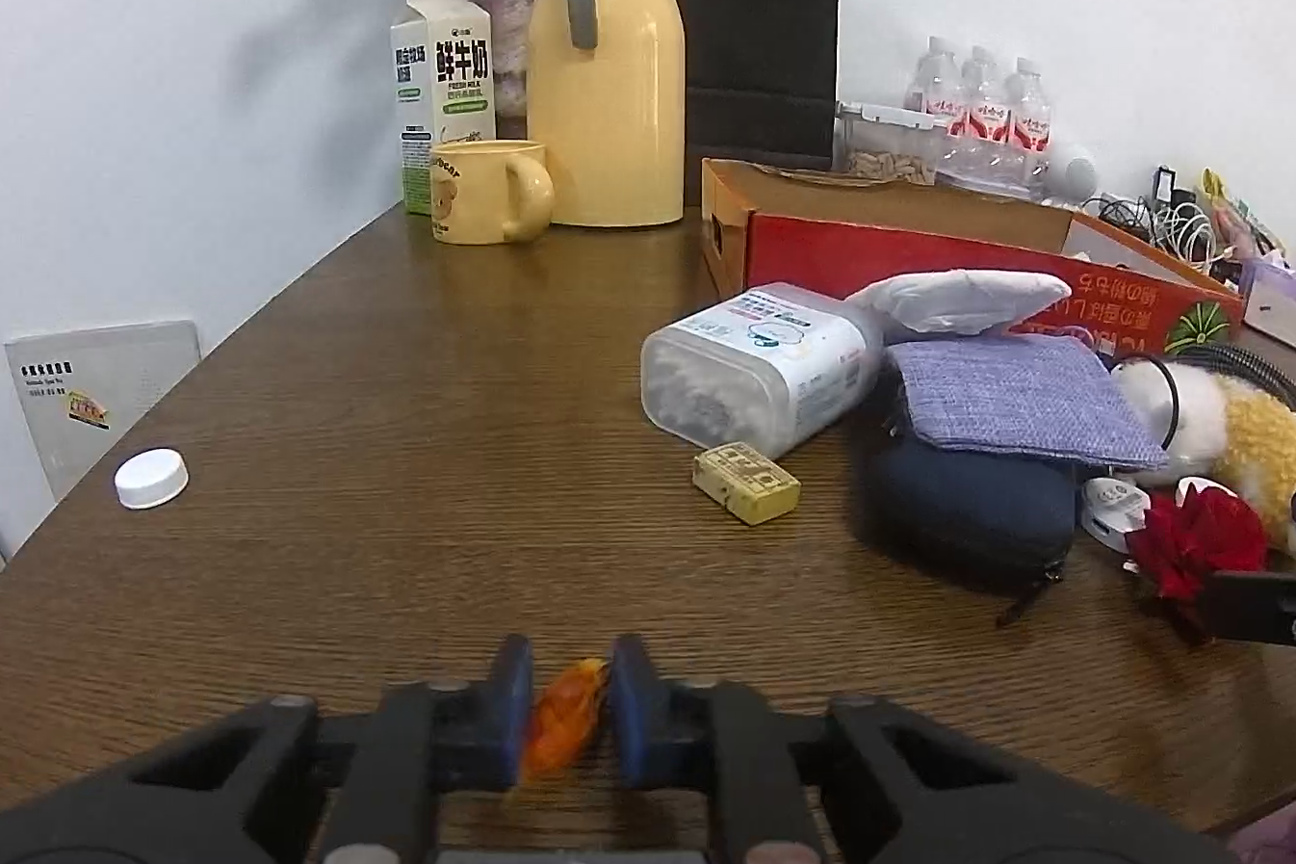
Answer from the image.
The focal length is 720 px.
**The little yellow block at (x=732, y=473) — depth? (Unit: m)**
0.233

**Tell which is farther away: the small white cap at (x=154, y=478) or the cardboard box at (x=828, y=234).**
cardboard box

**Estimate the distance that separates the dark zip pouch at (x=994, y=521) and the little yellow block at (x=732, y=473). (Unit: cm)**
8.7

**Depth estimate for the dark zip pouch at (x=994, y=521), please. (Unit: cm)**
18.4

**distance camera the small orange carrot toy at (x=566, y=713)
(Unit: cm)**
15.0

